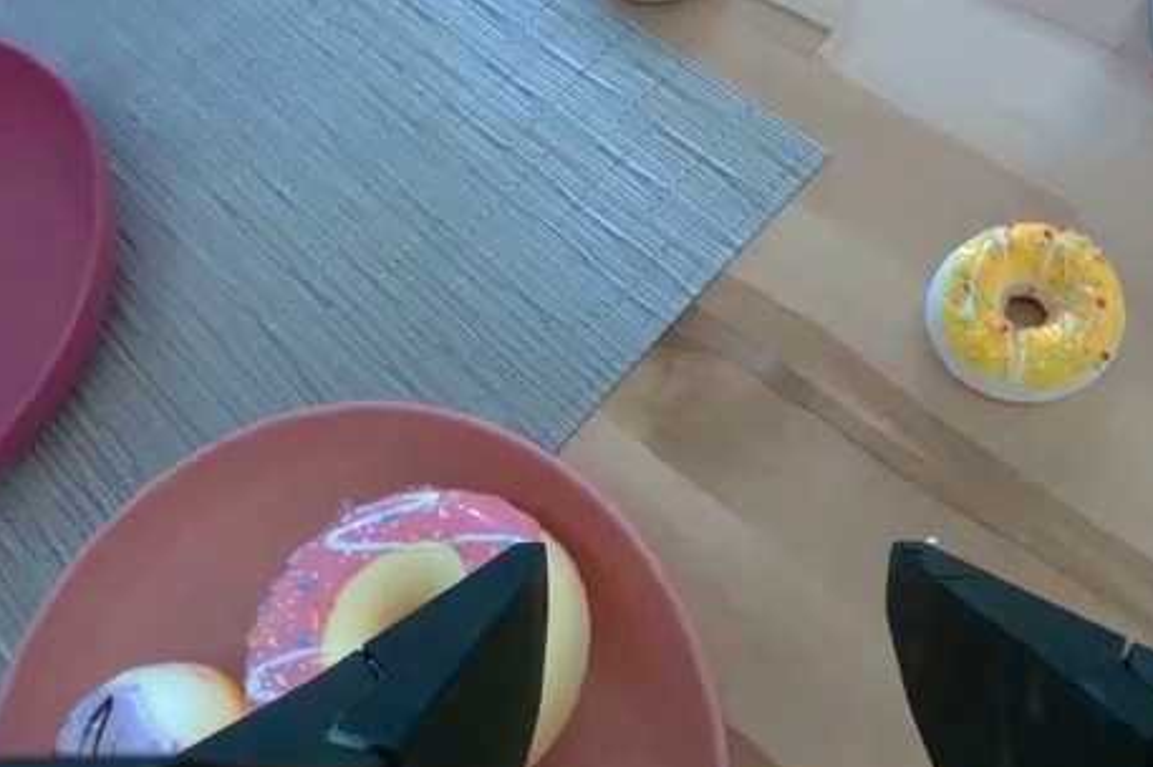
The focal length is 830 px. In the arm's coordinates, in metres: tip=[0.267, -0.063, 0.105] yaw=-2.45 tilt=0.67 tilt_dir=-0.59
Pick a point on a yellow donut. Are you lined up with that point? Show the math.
Yellow donut: pixel (1028, 266)
Going straight down, the gripper lands at: (796, 640)
Offset right in the image ≈ 0.065 m
Offset up in the image ≈ 0.094 m
Image right, in the arm's axes = (cos(yaw), sin(yaw)) = (cos(-2.45), sin(-2.45)) = (-0.770, -0.638)
Image up, in the arm's axes = (-sin(yaw), cos(yaw)) = (0.638, -0.770)
Move = offset right × image right + offset up × image up = 0.065 × (-0.770, -0.638) + 0.094 × (0.638, -0.770) = (0.010, -0.114) m
Target = tip + move = (0.267, -0.063) + (0.010, -0.114) = (0.277, -0.177) m
Length of the move = √(0.010² + (-0.114)²) = 0.114 m
Lined up (within 0.02 m)? 0.114 ≥ 0.02, so no
